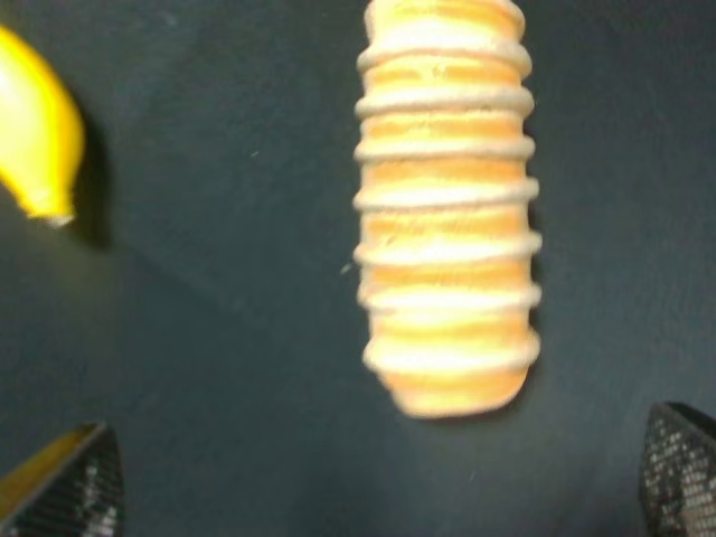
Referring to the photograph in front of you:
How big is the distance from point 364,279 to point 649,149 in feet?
0.451

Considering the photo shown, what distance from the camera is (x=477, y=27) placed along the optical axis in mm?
229

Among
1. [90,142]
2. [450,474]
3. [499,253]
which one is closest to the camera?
[499,253]

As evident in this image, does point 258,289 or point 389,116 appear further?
point 258,289

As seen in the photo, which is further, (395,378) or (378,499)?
(378,499)

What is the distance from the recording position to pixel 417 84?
0.222m

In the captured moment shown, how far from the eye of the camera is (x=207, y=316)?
0.847 ft

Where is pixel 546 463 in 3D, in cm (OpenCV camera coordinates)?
(7.8, 8.1, 28.8)

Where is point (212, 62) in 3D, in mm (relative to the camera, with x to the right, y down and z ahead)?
(-55, -77, 254)

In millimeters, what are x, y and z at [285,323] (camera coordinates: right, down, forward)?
(-29, 21, 264)

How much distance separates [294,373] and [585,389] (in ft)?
0.403

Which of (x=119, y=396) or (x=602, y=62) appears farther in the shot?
(x=602, y=62)

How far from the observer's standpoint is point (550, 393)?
286 millimetres

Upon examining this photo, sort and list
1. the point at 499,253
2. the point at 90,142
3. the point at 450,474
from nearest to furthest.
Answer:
the point at 499,253, the point at 90,142, the point at 450,474

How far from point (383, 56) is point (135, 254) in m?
0.114

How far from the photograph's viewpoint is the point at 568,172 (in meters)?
0.282

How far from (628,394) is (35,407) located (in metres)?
0.236

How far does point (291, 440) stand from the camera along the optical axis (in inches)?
10.51

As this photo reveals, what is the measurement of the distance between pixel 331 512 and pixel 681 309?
6.71 inches

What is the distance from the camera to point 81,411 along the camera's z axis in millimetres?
252

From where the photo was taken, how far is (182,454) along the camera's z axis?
0.260m

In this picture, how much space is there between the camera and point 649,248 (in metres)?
0.290

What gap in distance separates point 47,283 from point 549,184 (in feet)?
0.647
